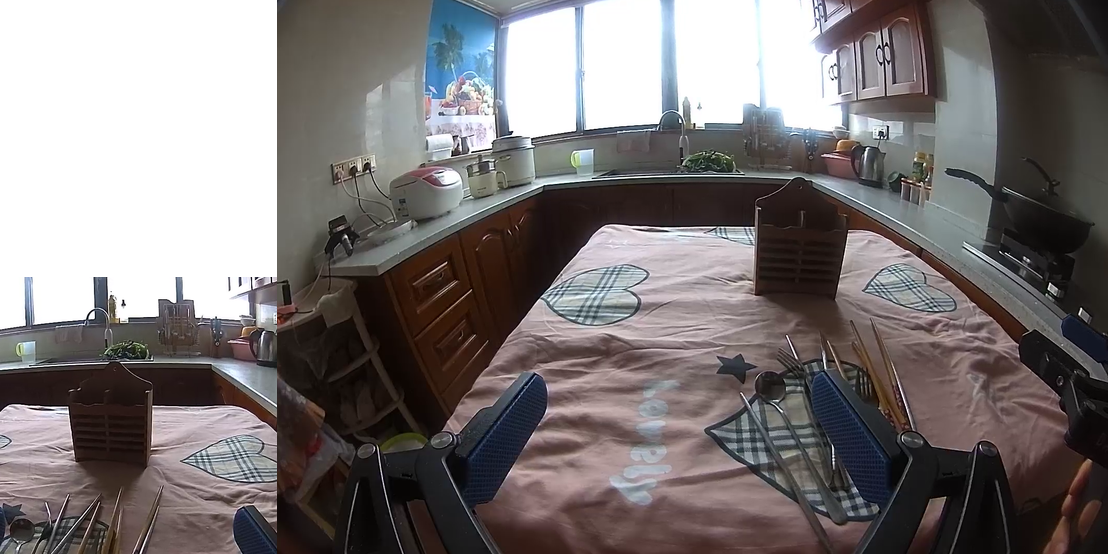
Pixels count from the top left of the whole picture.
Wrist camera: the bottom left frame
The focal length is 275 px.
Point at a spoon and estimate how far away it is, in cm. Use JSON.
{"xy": [18, 533], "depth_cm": 33.0}
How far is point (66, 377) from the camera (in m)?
1.665
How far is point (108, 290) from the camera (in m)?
2.160
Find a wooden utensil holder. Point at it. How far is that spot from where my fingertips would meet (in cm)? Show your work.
Where the fingertips would meet: pixel (120, 502), depth ≈ 12.9 cm
Wooden utensil holder: pixel (111, 428), depth ≈ 49.8 cm
Ahead = object depth - fingertip depth = 49.8 - 12.9 = 36.9 cm
Right of the fingertips ≈ -1.3 cm
Down from the fingertips ≈ -3.2 cm
Straight-line distance = √(ahead² + right² + down²) = √(36.9² + (-1.3)² + (-3.2)²) = 37.1 cm
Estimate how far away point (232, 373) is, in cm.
115.7
